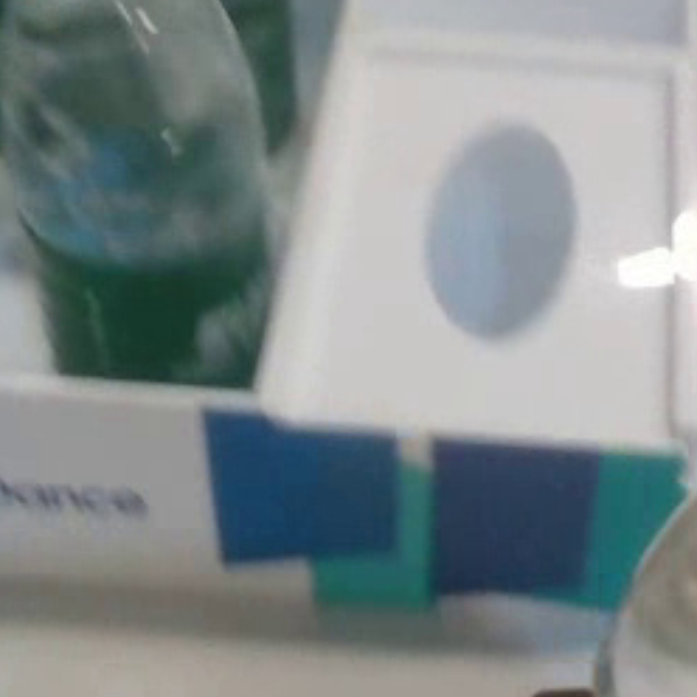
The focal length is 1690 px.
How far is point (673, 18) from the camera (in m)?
0.54
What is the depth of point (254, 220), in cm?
42.3
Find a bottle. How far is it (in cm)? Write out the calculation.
Pixel: (125, 82)
Opposite edges: (0, 112), (255, 96)
Apparent size = √((255 - 0)² + (112 - 96)²) = 256 px
Real size ≈ 5.8 cm
Distance = focal length × real size / apparent size = 1690 × 5.8 / 256 = 38.3 cm
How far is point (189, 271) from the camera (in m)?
0.42
